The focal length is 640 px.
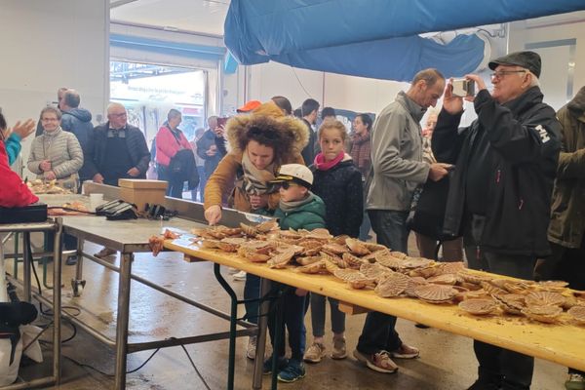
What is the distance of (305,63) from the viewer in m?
5.32

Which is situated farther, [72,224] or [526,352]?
[72,224]

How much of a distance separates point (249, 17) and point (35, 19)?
358 cm

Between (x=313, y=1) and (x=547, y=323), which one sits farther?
(x=313, y=1)

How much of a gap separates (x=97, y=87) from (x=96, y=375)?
5424 mm

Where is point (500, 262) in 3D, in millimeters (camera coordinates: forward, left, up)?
(2461, -798, -260)

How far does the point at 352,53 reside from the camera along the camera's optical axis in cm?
575

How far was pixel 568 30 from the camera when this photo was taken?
6.43m

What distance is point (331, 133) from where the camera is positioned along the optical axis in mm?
3189

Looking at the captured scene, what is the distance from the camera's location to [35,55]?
7445mm

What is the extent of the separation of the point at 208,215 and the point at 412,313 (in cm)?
158

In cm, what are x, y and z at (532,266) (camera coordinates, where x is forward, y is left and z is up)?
(247, -92, -28)

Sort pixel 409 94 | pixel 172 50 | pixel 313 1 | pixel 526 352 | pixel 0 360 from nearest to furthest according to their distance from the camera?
1. pixel 526 352
2. pixel 0 360
3. pixel 409 94
4. pixel 313 1
5. pixel 172 50

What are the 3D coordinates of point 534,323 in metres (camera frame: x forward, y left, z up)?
(1.42, -0.54, -0.28)

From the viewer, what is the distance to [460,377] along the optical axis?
3215mm

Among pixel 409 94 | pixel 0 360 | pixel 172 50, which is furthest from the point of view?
pixel 172 50

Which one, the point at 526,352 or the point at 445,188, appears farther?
the point at 445,188

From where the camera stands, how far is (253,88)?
11492 mm

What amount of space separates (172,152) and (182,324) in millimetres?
4920

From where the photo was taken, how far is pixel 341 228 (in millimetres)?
3166

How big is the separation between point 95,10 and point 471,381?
6441 mm

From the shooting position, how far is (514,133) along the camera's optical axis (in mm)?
2295

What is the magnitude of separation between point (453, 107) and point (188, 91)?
33.6 feet
